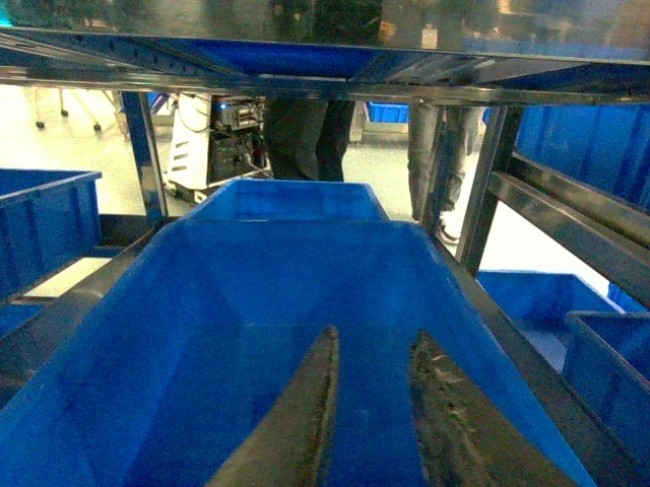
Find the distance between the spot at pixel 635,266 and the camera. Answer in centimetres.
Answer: Its depth is about 47.6 centimetres.
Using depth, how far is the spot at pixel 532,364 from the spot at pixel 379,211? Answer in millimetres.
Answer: I get 376 millimetres.
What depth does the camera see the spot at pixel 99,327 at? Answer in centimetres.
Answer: 32.3 centimetres.
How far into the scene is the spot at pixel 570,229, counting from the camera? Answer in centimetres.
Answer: About 62.2 centimetres from the camera.
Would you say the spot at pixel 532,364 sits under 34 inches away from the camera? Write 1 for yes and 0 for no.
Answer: 1
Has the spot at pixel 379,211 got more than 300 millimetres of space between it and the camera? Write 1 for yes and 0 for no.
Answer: 1
